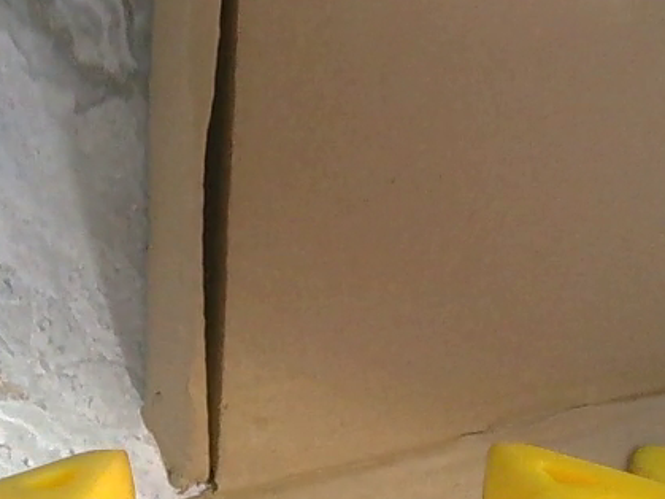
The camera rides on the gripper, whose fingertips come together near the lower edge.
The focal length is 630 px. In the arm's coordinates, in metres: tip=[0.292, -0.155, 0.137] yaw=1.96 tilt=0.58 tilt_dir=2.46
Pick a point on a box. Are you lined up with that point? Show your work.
Box: pixel (472, 167)
Where the gripper would land: (111, 296)
Offset right in the image ~ 0.102 m
Offset up in the image ~ 0.039 m
Image right, in the arm's axes = (cos(yaw), sin(yaw)) = (cos(1.96), sin(1.96)) = (-0.379, 0.925)
Image up, in the arm's axes = (-sin(yaw), cos(yaw)) = (-0.925, -0.379)
Move = offset right * image right + offset up * image up = 0.102 * (-0.379, 0.925) + 0.039 * (-0.925, -0.379) = (-0.075, 0.080) m
New position = tip + move = (0.292, -0.155) + (-0.075, 0.080) = (0.217, -0.075) m
Distance to move = sqrt((-0.075)**2 + 0.080**2) = 0.110 m
Lined up (within 0.02 m)? 0.110 >= 0.02, so no
